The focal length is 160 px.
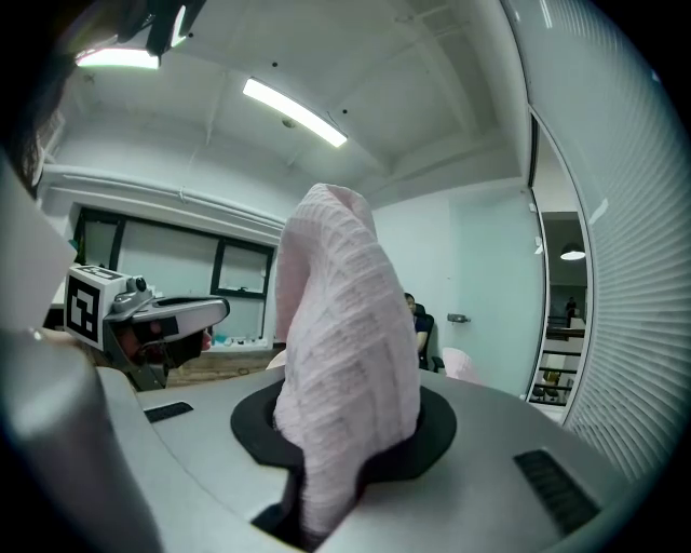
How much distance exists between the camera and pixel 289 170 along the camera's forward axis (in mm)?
2624

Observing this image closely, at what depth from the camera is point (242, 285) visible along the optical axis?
2.520 m

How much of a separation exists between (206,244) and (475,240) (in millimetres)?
3602

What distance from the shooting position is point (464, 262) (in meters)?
1.479

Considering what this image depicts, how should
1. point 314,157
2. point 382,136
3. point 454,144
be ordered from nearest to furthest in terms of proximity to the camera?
1. point 454,144
2. point 382,136
3. point 314,157

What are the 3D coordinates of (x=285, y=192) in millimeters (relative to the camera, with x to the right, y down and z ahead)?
(-1077, -1502, 2628)

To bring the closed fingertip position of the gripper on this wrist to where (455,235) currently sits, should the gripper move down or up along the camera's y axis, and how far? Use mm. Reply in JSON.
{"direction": "up", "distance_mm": 504}

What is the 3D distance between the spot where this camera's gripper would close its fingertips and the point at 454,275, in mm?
1849

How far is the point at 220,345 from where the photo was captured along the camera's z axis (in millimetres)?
2108

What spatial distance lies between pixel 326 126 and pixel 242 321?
3097 mm

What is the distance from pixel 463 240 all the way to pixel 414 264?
64.1cm

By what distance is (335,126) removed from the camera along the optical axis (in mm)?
1386

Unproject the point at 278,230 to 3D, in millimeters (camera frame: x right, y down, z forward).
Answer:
(-1124, -769, 2534)

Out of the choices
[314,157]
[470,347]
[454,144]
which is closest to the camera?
[470,347]

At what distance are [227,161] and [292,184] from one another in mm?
1173

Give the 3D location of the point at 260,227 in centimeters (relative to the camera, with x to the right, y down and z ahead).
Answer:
(-136.4, -79.6, 238.4)

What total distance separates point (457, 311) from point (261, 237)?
2.931m

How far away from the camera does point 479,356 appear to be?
1227mm

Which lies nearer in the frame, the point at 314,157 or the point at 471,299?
the point at 471,299

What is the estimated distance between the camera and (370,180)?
2.741 meters

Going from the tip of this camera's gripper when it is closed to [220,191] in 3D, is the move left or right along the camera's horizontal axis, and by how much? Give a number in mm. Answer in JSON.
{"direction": "left", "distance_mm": 1861}

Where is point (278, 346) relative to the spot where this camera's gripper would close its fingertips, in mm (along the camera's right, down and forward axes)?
(-1256, 1230, 2671)

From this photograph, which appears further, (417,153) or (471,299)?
(417,153)

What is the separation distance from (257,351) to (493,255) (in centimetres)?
350.7

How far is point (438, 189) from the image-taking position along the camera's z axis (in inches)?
71.68

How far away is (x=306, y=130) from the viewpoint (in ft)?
6.268
